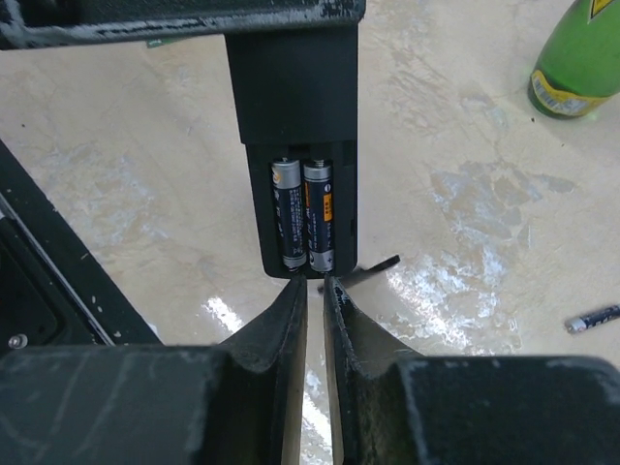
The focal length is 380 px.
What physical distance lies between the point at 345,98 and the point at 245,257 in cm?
23.2

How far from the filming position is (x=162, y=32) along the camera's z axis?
9.0cm

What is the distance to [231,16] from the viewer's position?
9.3 cm

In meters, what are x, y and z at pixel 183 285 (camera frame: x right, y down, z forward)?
(-0.116, 0.041, 0.329)

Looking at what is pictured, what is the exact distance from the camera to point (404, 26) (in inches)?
14.31

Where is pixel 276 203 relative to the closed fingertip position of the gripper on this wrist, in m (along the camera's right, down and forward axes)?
(-0.013, -0.030, -0.015)

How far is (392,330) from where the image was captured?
0.301 meters

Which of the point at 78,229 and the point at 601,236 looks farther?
the point at 78,229

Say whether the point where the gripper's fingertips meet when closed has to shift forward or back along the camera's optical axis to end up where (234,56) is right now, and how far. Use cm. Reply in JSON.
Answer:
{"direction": "back", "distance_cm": 4.1}

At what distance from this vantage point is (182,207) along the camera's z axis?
345 millimetres

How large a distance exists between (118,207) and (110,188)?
2.2cm

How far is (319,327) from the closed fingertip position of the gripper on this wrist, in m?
0.168

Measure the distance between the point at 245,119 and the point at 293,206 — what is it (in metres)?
0.033

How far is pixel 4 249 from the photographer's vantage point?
34.7 cm

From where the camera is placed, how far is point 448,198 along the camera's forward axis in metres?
0.321

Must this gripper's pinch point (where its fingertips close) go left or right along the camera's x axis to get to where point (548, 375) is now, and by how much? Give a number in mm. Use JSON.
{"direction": "right", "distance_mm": 21}

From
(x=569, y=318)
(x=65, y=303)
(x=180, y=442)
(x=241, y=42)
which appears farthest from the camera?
(x=65, y=303)

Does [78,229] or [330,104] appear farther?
[78,229]

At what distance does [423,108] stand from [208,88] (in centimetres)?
20.6

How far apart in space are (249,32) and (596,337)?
319 mm

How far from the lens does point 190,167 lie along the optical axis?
354 millimetres

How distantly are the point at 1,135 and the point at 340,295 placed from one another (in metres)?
0.441

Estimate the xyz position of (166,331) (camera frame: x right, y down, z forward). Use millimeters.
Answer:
(-128, 79, 322)

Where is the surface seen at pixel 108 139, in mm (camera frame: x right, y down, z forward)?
(-206, -97, 371)

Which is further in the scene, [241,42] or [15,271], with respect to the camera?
[15,271]

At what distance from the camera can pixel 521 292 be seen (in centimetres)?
29.7

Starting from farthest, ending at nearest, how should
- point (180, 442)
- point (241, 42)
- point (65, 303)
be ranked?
point (65, 303) > point (241, 42) > point (180, 442)
